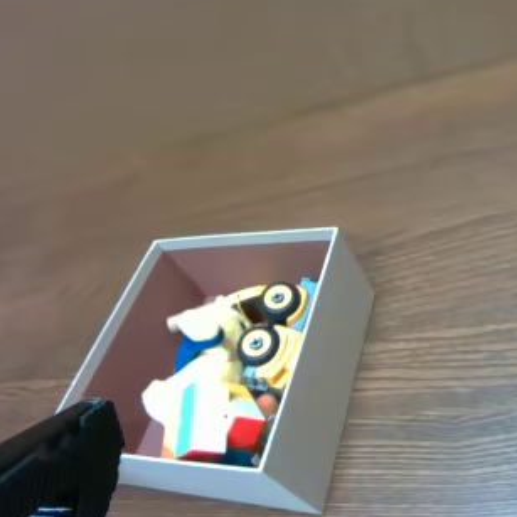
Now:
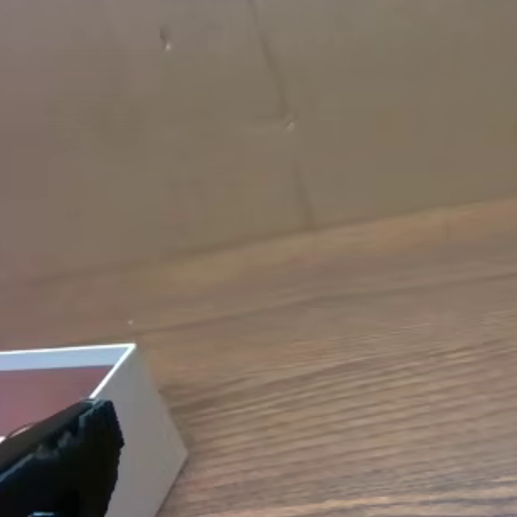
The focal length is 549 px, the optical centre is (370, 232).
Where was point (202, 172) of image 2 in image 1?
[324, 37]
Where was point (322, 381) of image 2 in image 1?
[466, 232]
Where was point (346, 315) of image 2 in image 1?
[475, 171]
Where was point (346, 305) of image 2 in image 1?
[473, 161]
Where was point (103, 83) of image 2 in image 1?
out of view
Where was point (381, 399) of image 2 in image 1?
[516, 248]
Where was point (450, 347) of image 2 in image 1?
out of view
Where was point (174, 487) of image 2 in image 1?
[372, 316]
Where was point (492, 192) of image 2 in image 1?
out of view
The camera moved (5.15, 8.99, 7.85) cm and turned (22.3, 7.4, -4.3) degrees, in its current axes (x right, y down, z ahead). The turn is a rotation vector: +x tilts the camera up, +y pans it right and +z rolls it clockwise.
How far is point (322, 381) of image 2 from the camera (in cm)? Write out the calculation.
Match in image 1: (466, 232)
Lens distortion: small
Corrected for the turn = (466, 232) rotated by (-22.3, -7.4, 4.3) degrees = (389, 461)
Disparity in y = 461 − 381 = 80 px
Pixels from centre = 461 − 232 = 229 px
Depth = (focal length × move down − pixels from centre × move ahead) ÷ disparity = (549 × 8.99 − 229 × 7.85) ÷ 80 = (4935.51 − 1797.65) ÷ 80 = 3137.86 ÷ 80 = 39.2 cm
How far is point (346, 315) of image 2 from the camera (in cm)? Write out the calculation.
Match in image 1: (475, 171)
Lens distortion: small
Corrected for the turn = (475, 171) rotated by (-22.3, -7.4, 4.3) degrees = (401, 394)
Disparity in y = 394 − 315 = 79 px
Pixels from centre = 394 − 232 = 162 px
Depth = (focal length × move down − pixels from centre × move ahead) ÷ disparity = (549 × 8.99 − 162 × 7.85) ÷ 79 = (4935.51 − 1271.7) ÷ 79 = 3663.81 ÷ 79 = 46.4 cm
